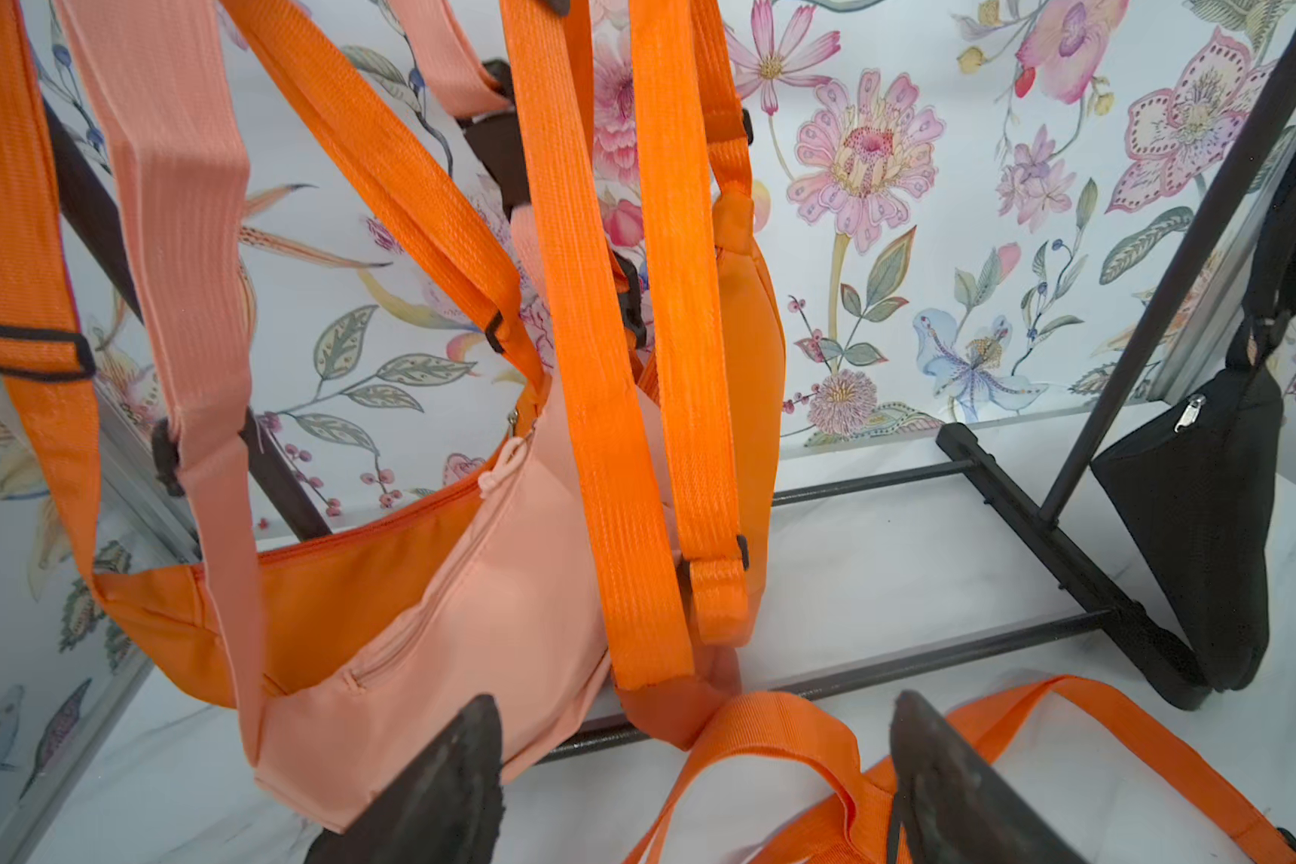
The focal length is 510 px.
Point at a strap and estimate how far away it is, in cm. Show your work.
Position in the image: (402, 185)
Endpoints: (369, 206), (429, 155)
Size in the image = √((429 − 369)² + (206 − 155)²) = 79 px
Actual size ≈ 3.7 cm
Distance = focal length × actual size ÷ size in the image = 510 × 3.7 ÷ 79 = 23.9 cm
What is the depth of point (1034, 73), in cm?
46.3
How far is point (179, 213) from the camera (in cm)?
16.6
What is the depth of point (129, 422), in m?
0.455
